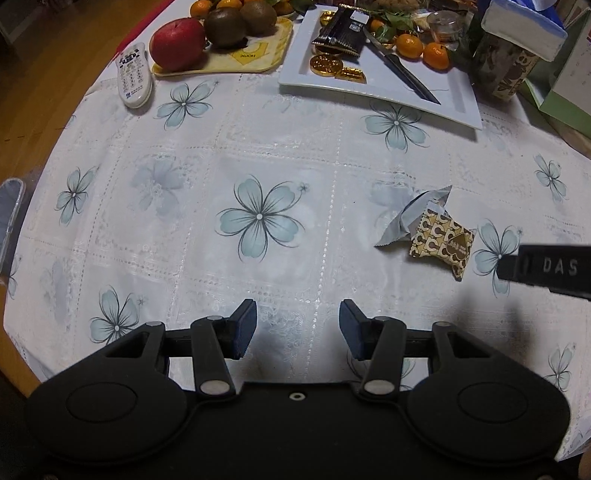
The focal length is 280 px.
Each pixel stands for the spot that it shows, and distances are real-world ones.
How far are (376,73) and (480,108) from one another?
0.151 metres

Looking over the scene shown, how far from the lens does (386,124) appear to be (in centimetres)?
27.5

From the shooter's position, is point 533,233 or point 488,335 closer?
point 488,335

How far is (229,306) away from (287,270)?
58mm

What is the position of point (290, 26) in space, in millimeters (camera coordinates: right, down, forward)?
(-9, -318, 326)

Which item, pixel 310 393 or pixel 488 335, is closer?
pixel 310 393

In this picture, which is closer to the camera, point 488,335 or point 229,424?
point 229,424

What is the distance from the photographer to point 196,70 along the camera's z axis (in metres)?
0.296

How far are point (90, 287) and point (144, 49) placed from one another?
1.157 feet

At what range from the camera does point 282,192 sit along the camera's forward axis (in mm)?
254

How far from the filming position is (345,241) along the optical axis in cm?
24.0

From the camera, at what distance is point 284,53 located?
1.017 feet

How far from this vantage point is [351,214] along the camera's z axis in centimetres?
24.7

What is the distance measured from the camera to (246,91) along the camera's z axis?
29.1 centimetres

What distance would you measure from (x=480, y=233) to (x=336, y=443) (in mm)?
271

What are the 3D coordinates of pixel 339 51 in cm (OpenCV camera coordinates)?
(5.7, -24.5, 30.0)

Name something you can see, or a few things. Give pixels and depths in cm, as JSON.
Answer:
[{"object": "apple", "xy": [178, 43], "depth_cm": 25.7}, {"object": "remote control", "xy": [133, 77], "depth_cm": 28.2}, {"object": "dark snack bar", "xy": [342, 33], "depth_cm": 29.1}, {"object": "brown-and-cream patterned snack packet", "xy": [443, 246], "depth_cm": 21.0}, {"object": "patterned jar", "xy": [505, 68], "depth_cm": 23.1}, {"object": "yellow tray", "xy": [258, 57], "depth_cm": 31.1}]

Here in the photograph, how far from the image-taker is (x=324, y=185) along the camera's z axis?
0.256 metres
